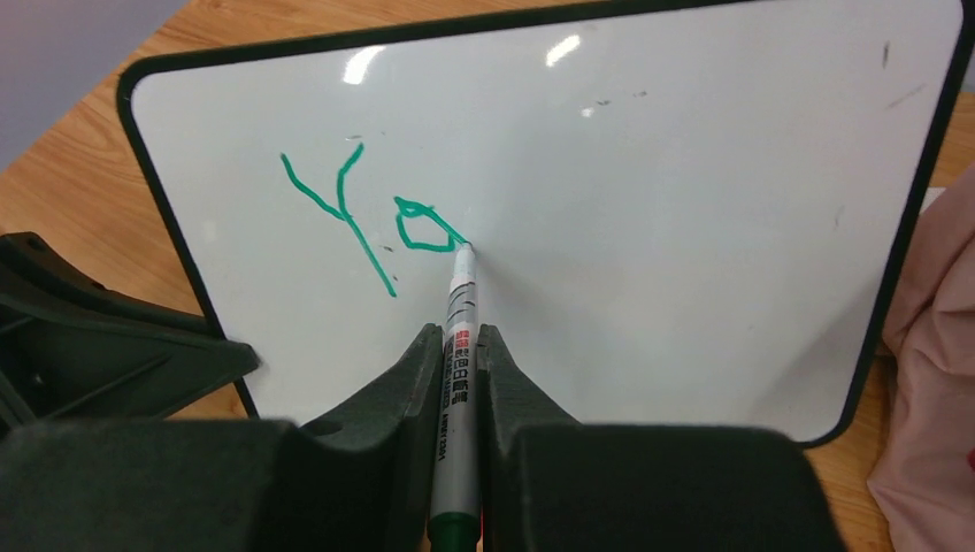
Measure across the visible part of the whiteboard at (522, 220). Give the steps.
True size ≈ 28.8 cm
Edges: (167, 220), (899, 220)
Apparent size = 899 - 167 = 732 px
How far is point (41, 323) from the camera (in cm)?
19.5
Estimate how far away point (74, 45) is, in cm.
47.5
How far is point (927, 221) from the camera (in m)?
0.206
